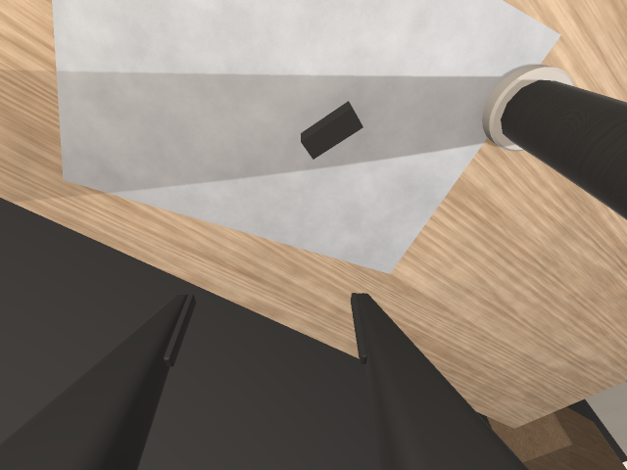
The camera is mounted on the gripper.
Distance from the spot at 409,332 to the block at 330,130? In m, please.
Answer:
0.429 m
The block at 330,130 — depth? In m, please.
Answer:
0.342 m
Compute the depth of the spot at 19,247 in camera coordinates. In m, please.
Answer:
0.557 m
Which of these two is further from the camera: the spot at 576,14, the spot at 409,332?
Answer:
the spot at 409,332
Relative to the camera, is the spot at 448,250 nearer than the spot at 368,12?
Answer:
no
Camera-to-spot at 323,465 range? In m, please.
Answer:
0.643 m
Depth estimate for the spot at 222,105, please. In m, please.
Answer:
0.351 m
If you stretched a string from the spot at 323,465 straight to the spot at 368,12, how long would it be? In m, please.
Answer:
0.764 m
